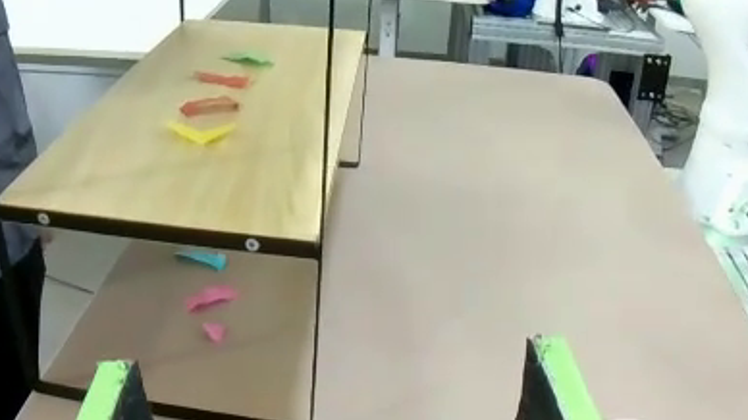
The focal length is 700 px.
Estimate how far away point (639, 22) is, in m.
2.062
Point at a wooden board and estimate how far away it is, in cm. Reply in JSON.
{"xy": [255, 376], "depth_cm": 50.0}
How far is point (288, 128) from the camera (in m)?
0.502
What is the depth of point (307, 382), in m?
0.497
